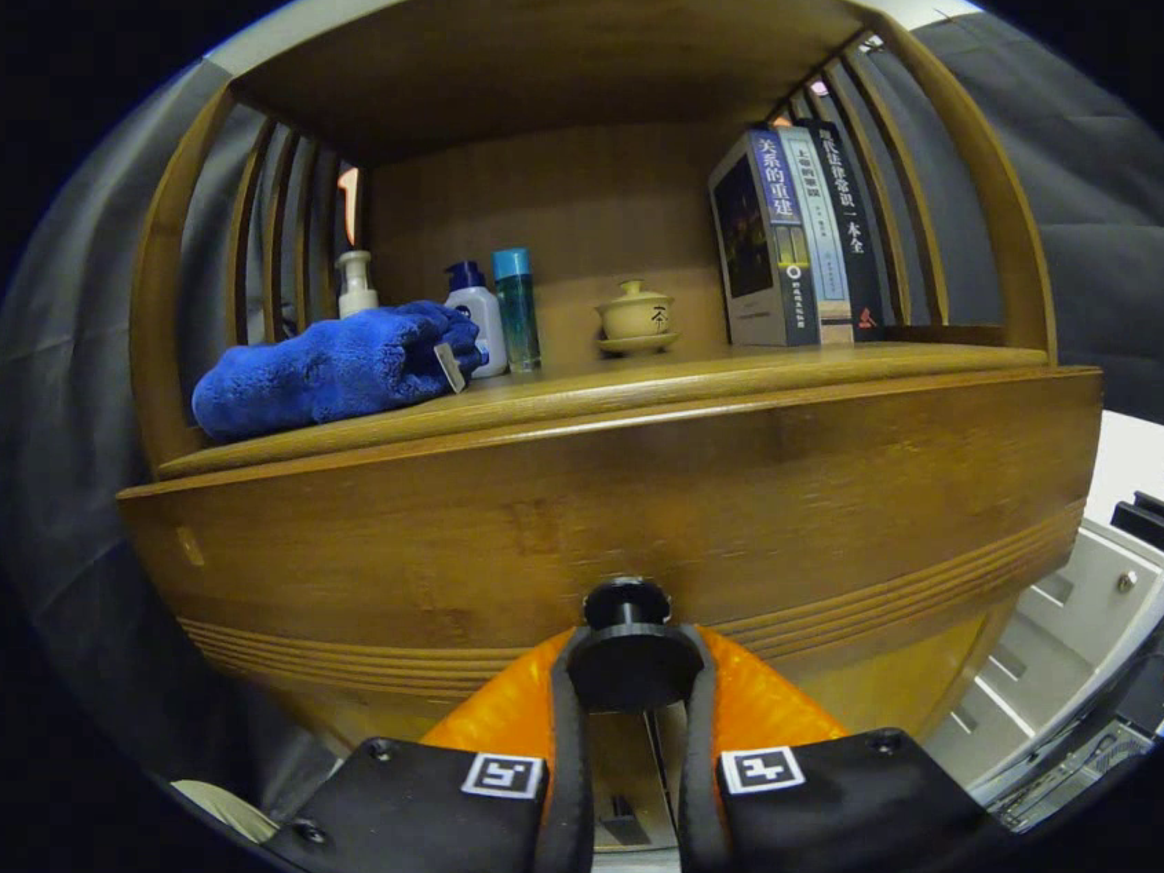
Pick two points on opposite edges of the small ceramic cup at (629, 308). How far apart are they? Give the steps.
True span ≈ 6.8 cm
Endpoints: (598, 313), (671, 303)
Apparent span = √((671 - 598)² + (313 - 303)²) = 74 px
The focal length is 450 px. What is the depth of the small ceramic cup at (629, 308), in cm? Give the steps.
Distance = focal length · true span / apparent span = 450 · 6.8 / 74 = 41.4 cm
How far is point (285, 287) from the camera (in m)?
0.27
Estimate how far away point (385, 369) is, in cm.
17.9
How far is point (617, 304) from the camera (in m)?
0.39
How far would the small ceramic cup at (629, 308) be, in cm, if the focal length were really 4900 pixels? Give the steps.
Distance = focal length · true span / apparent span = 4900 · 6.8 / 74 = 450.3 cm
